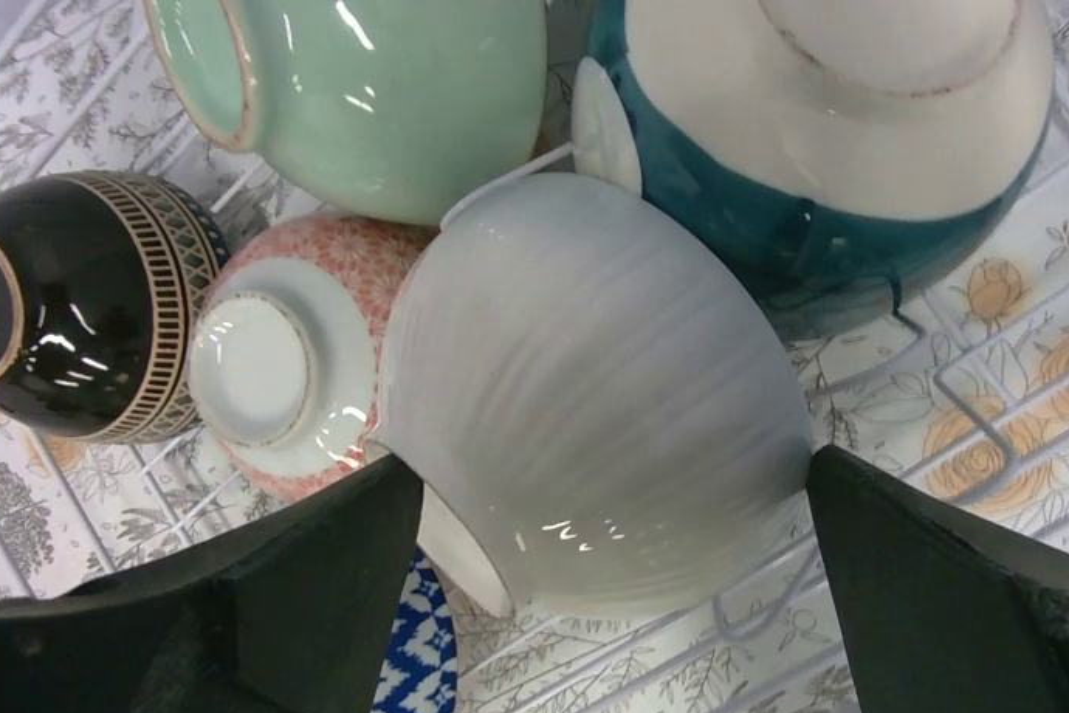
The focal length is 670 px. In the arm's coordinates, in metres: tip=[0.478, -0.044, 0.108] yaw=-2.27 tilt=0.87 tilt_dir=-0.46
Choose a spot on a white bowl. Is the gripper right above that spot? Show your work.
White bowl: pixel (591, 394)
Going straight down, the gripper lands at: (614, 462)
Gap right in the image ≈ 0.003 m
Gap up in the image ≈ 0.017 m
Image right, in the arm's axes = (cos(yaw), sin(yaw)) = (cos(-2.27), sin(-2.27)) = (-0.644, -0.765)
Image up, in the arm's axes = (-sin(yaw), cos(yaw)) = (0.765, -0.644)
Move = gap right × image right + gap up × image up = 0.003 × (-0.644, -0.765) + 0.017 × (0.765, -0.644) = (0.011, -0.013) m
New position = tip + move = (0.478, -0.044) + (0.011, -0.013) = (0.489, -0.057) m
Length of the move = √(0.011² + (-0.013)²) = 0.017 m
Lined up (within 0.02 m)? 0.017 < 0.02, so yes
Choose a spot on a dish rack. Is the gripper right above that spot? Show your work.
Dish rack: pixel (581, 698)
Going straight down, the gripper lands at: (614, 462)
Gap right in the image ≈ -0.048 m
Gap up in the image ≈ -0.116 m
Image right, in the arm's axes = (cos(yaw), sin(yaw)) = (cos(-2.27), sin(-2.27)) = (-0.644, -0.765)
Image up, in the arm's axes = (-sin(yaw), cos(yaw)) = (0.765, -0.644)
Move = gap right × image right + gap up × image up = -0.048 × (-0.644, -0.765) + (-0.116) × (0.765, -0.644) = (-0.058, 0.111) m
New position = tip + move = (0.478, -0.044) + (-0.058, 0.111) = (0.420, 0.067) m
Length of the move = √((-0.058)² + 0.111²) = 0.125 m
Lined up (within 0.02 m)? 0.125 ≥ 0.02, so no
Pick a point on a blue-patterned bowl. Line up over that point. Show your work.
Blue-patterned bowl: pixel (412, 709)
Going straight down, the gripper lands at: (614, 462)
Gap right in the image ≈ -0.084 m
Gap up in the image ≈ -0.093 m
Image right, in the arm's axes = (cos(yaw), sin(yaw)) = (cos(-2.27), sin(-2.27)) = (-0.644, -0.765)
Image up, in the arm's axes = (-sin(yaw), cos(yaw)) = (0.765, -0.644)
Move = gap right × image right + gap up × image up = -0.084 × (-0.644, -0.765) + (-0.093) × (0.765, -0.644) = (-0.017, 0.124) m
New position = tip + move = (0.478, -0.044) + (-0.017, 0.124) = (0.461, 0.080) m
Length of the move = √((-0.017)² + 0.124²) = 0.125 m
Lined up already (within 0.02 m)? 0.125 ≥ 0.02, so no
